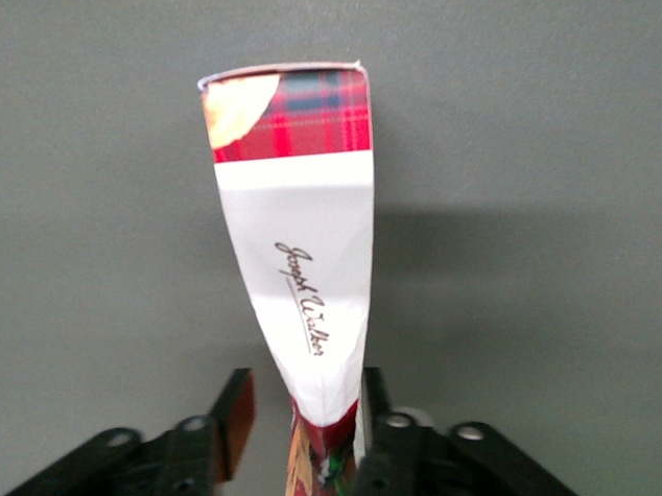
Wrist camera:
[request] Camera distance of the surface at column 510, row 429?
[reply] Roughly 22.3cm from the viewpoint.
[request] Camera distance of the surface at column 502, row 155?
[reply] Roughly 17.5cm from the viewpoint.
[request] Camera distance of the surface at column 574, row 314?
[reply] Roughly 19.7cm from the viewpoint.
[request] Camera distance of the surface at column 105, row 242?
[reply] Roughly 20.7cm from the viewpoint.
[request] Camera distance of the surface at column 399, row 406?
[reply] Roughly 22.4cm from the viewpoint.
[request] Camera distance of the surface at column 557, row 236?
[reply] Roughly 18.5cm from the viewpoint.
